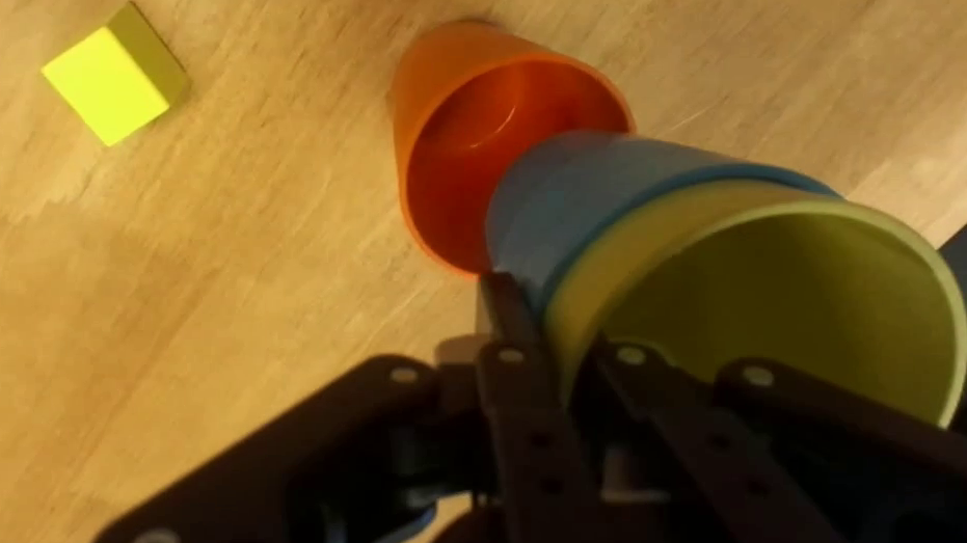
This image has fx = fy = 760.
[request] Measured side to side, is the yellow cube seen at column 110, row 82 larger than 8 cm? (yes/no)
[reply] no
[request] What's the distance from my viewpoint to the light-blue cup seen at column 579, row 182? Report lengths in cm.
[reply] ~17.1 cm
[request] How far does the yellow cube seen at column 110, row 82 lie from the point of view of this shot? Report lengths in cm.
[reply] ~26.0 cm
[request] Find the distance between the yellow cup seen at column 798, row 306 and the camera. Report lengths in cm.
[reply] ~17.9 cm
